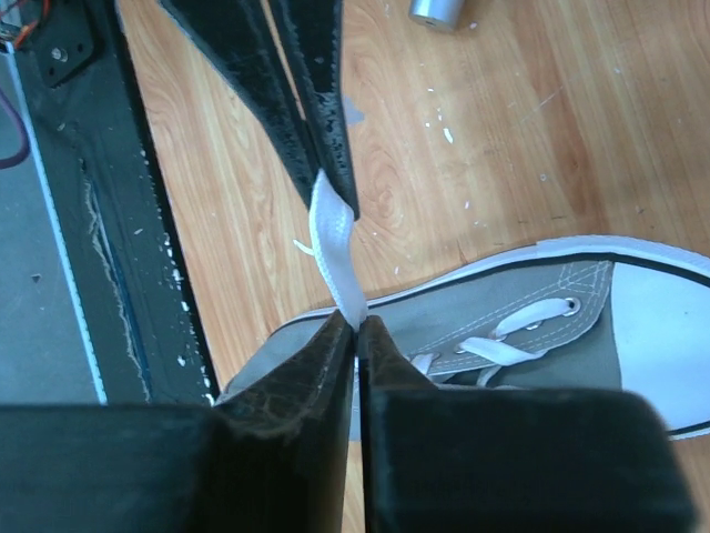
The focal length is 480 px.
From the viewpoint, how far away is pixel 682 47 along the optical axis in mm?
198

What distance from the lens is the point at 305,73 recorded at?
0.095 metres

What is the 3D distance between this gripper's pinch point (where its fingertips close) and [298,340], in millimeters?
117

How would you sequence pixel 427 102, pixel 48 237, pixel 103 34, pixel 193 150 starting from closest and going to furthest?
pixel 427 102, pixel 193 150, pixel 103 34, pixel 48 237

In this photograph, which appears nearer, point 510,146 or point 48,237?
point 510,146

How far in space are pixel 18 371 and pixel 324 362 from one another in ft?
1.620

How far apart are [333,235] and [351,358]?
0.031 metres

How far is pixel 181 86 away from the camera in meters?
0.340

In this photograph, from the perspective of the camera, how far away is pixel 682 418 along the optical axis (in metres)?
0.177

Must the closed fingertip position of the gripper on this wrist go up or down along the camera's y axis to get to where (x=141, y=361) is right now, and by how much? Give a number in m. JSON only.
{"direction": "down", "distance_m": 0.058}

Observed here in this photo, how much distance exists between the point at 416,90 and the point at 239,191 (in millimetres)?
137

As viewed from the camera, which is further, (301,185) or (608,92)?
(608,92)

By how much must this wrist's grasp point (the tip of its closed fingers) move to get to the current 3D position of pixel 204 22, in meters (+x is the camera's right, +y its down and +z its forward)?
(-0.027, -0.060, -0.065)

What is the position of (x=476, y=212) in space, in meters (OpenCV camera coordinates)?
(0.064, -0.028, 0.248)

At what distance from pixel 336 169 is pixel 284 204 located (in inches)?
7.84

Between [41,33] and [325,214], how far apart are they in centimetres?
41.5

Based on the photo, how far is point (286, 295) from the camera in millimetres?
312

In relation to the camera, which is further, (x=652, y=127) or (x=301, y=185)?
(x=652, y=127)

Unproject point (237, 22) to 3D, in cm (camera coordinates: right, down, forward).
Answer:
(-2.1, -4.4, 8.6)

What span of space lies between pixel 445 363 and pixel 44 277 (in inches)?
15.41

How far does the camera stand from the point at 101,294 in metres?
0.398

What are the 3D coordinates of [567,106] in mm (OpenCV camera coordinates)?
(102, -77, 223)

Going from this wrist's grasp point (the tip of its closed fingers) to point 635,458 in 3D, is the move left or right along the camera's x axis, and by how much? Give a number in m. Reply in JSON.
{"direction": "right", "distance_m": 0.018}

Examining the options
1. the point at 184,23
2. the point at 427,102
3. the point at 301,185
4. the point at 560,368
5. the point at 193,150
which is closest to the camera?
the point at 184,23

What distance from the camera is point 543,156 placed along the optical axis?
230 mm

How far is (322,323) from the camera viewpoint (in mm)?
262

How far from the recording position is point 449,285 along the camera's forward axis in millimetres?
232
